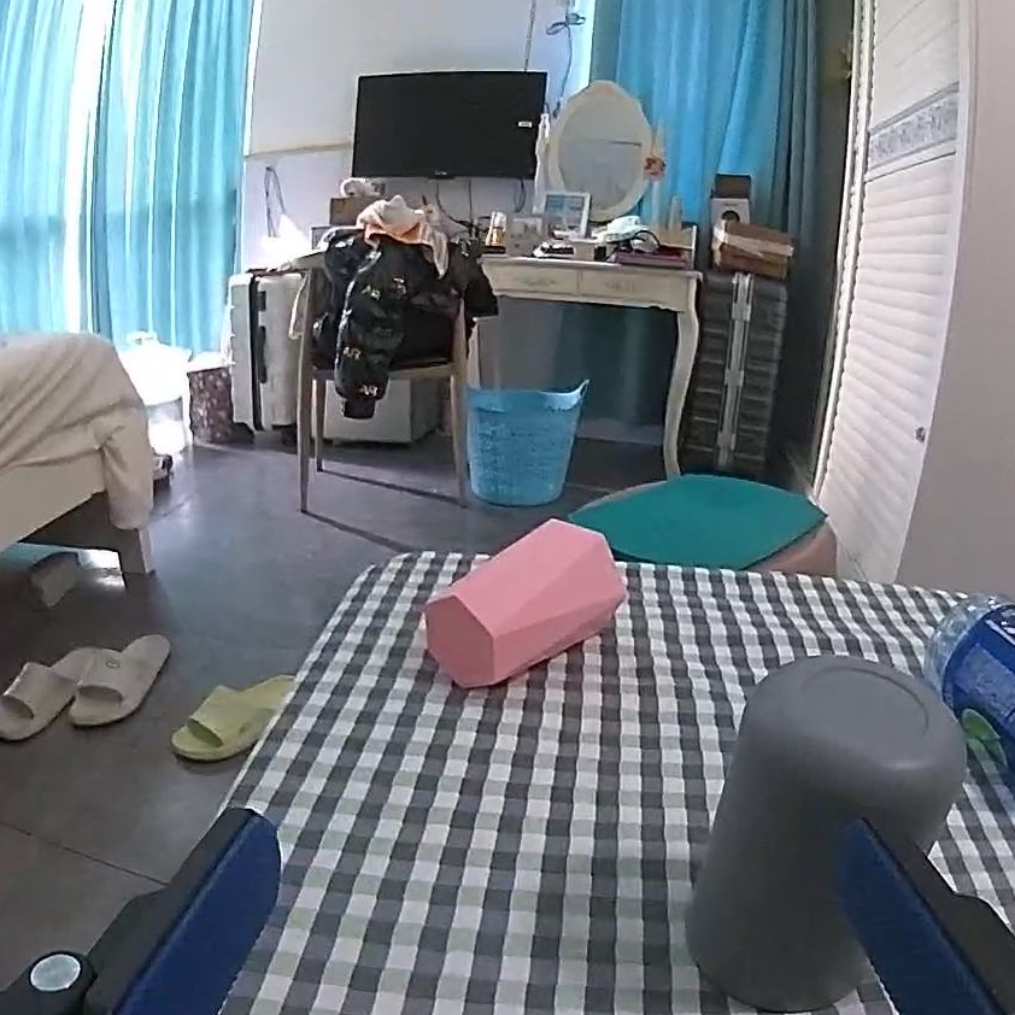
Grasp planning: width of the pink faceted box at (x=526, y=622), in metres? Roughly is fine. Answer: Roughly 0.06 metres
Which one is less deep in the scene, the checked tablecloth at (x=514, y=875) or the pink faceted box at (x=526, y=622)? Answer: The checked tablecloth
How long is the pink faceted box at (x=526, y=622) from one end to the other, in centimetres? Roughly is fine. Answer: Roughly 11 centimetres
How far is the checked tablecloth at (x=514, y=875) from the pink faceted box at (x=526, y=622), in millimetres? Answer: Roughly 133 millimetres
